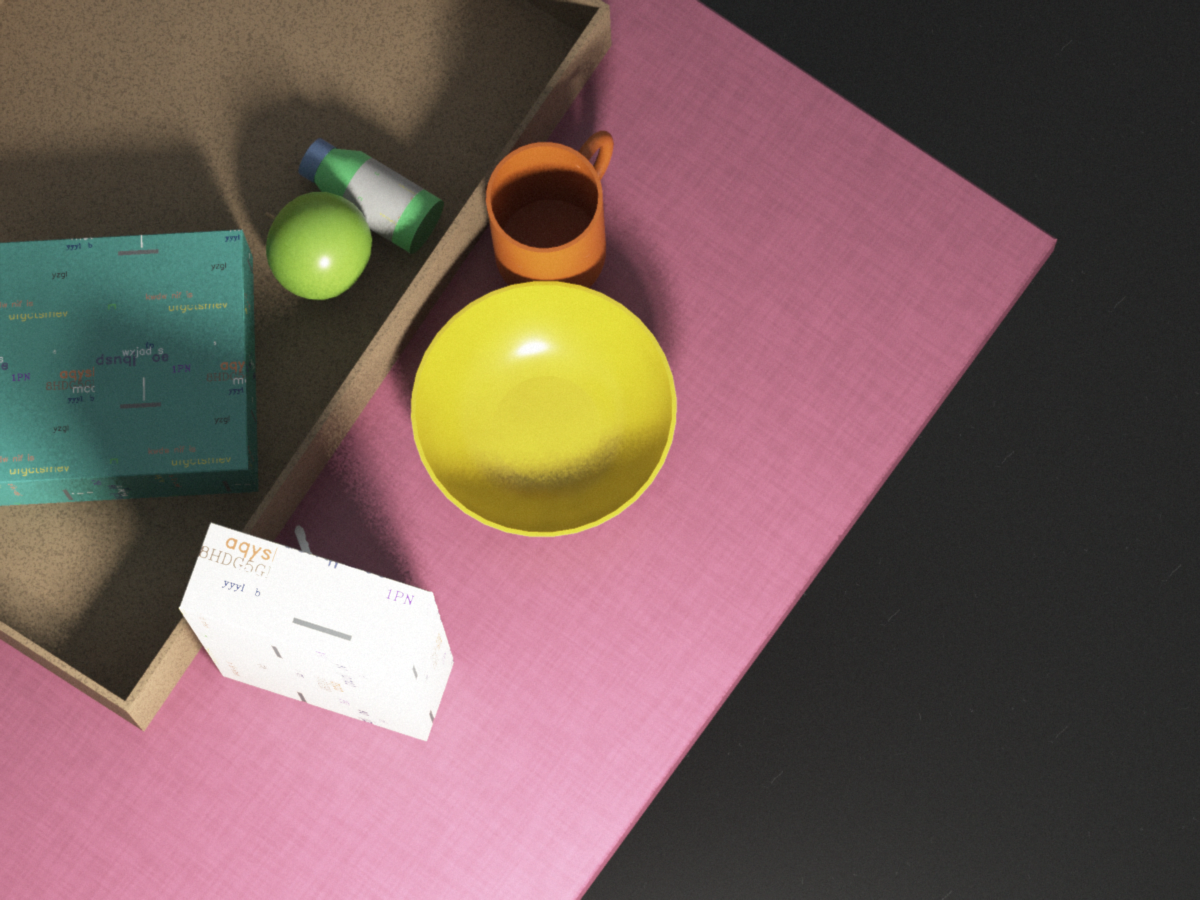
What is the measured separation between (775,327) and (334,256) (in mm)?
318

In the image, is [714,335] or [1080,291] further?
[1080,291]

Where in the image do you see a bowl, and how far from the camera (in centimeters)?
[543, 409], 241.1 centimeters

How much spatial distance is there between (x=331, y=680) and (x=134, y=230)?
409 mm

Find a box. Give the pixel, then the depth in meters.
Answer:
(319,631), 2.152 meters

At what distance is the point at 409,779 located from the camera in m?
2.349

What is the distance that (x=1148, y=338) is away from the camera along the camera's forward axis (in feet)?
10.937

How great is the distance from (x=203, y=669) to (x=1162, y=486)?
1.238m

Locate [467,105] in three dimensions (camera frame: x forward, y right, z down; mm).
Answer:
(2473, -96, -250)

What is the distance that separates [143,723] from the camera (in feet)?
7.702

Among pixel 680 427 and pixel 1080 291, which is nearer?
pixel 680 427

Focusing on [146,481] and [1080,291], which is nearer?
[146,481]

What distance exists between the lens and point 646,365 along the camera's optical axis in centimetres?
238.5

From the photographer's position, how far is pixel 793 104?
2.471 metres

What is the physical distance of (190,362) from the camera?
2.362m

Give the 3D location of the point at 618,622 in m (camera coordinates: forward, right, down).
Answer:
(2.374, 0.013, 0.120)

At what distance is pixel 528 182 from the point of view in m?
2.408

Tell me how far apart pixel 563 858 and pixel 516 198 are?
1.535 feet

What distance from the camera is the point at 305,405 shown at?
2.417 m
